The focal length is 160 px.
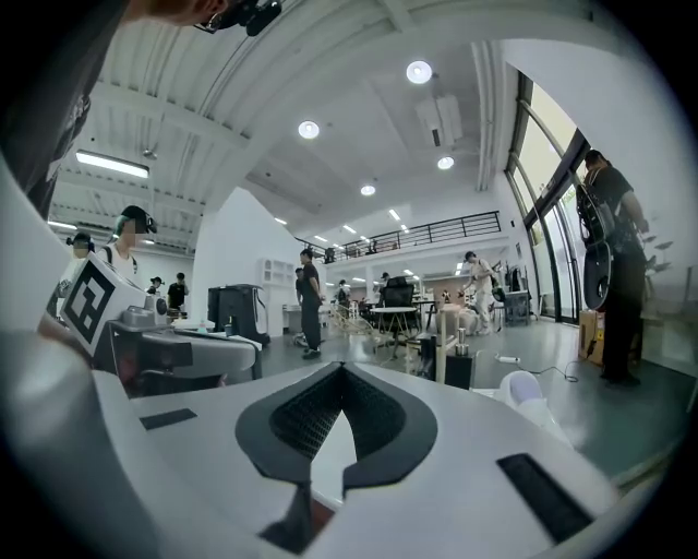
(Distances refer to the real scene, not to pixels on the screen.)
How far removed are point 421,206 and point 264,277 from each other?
5969mm

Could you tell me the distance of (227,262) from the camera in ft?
9.691

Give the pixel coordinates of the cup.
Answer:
(525, 390)

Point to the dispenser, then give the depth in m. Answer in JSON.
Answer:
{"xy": [458, 367], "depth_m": 0.320}

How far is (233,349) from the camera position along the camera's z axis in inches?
5.10

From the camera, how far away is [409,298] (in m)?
2.371

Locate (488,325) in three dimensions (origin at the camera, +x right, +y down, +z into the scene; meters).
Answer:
(2.835, 0.885, 2.678)

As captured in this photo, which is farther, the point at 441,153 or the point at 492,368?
the point at 441,153

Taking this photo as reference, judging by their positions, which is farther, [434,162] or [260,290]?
[434,162]

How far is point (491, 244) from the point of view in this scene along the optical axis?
13.589 ft

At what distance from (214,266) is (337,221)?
6.060 m

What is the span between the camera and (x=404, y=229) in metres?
6.037

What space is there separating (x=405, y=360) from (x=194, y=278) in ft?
10.651

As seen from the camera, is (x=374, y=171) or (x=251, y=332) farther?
(x=374, y=171)

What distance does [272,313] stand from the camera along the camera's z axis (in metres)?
3.466

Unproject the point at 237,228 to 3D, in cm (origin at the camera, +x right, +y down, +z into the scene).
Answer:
(-244.5, -118.6, 321.6)

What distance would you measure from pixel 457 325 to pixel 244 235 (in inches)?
165.65

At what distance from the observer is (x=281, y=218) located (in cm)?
796.4

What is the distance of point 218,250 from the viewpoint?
9.059ft
